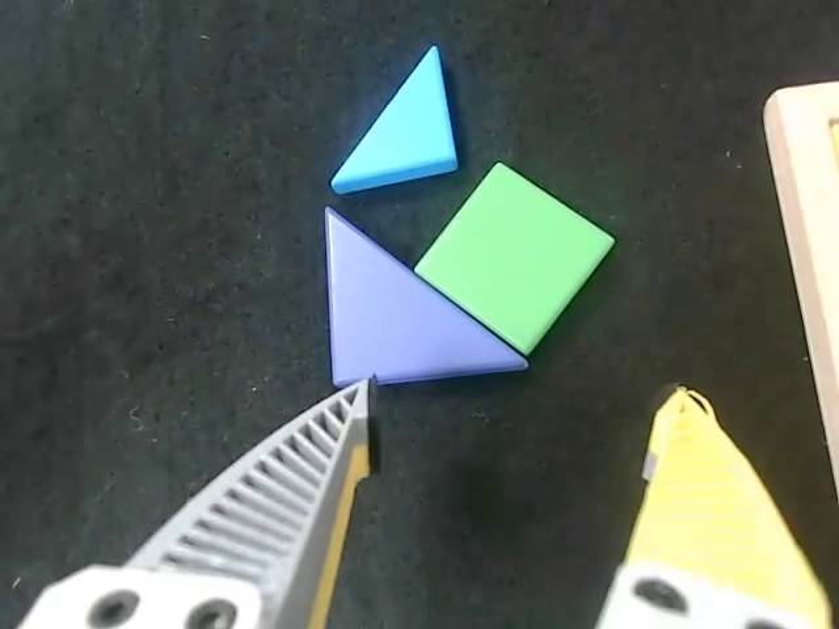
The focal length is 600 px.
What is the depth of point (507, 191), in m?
0.14
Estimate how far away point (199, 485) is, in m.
0.15
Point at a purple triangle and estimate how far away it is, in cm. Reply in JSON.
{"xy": [388, 323], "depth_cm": 14.2}
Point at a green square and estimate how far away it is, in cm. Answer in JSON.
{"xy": [514, 258], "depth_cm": 14.0}
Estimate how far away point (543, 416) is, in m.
0.14
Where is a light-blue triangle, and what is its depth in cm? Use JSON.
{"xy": [405, 130], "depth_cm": 15.5}
